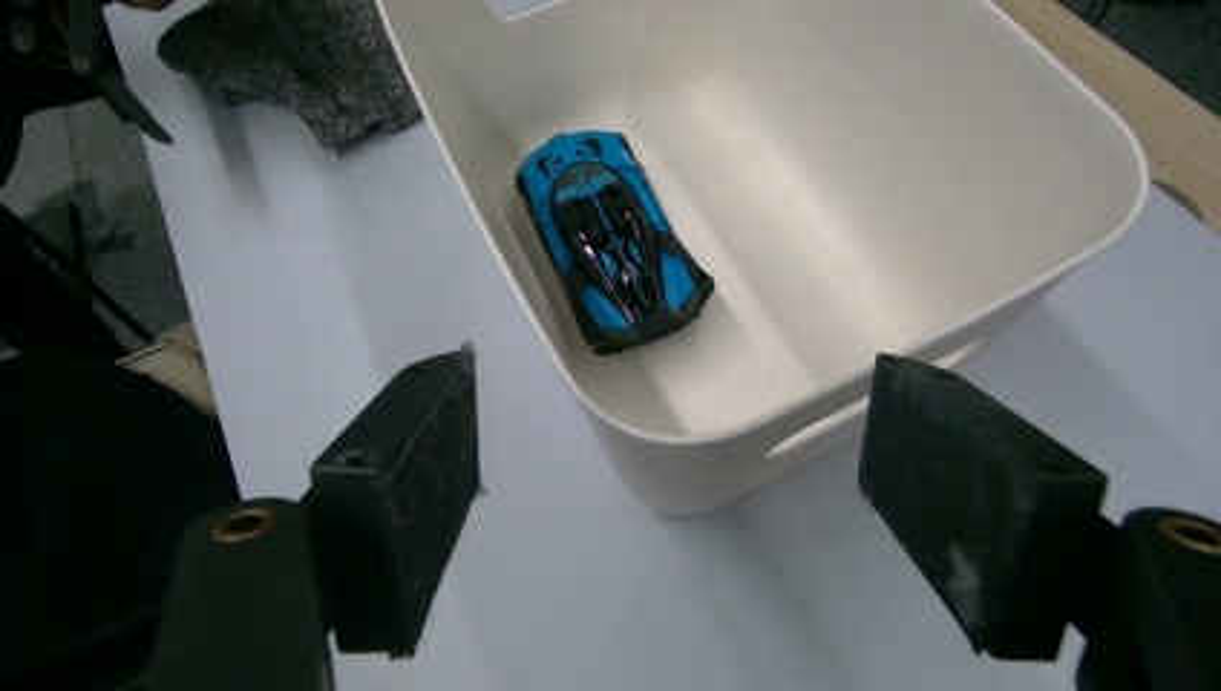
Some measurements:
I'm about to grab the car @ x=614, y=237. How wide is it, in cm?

Best guess: 6.3 cm.

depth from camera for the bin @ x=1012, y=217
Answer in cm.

The camera is 25.3 cm from the bin @ x=1012, y=217.

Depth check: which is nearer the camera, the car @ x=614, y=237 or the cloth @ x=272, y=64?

The car is nearer the lens.

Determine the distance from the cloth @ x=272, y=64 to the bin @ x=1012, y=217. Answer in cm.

About 41.6 cm.

